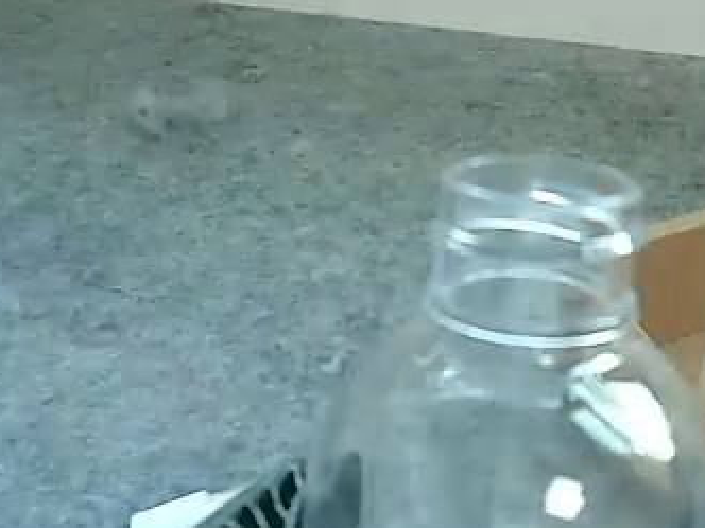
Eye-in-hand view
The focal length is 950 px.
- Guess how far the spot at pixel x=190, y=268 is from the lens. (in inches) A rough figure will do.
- 13 inches
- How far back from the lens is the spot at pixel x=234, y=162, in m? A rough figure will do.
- 0.37 metres
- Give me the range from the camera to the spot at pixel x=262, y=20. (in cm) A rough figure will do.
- 47 centimetres
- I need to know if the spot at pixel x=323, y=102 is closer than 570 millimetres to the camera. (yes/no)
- yes
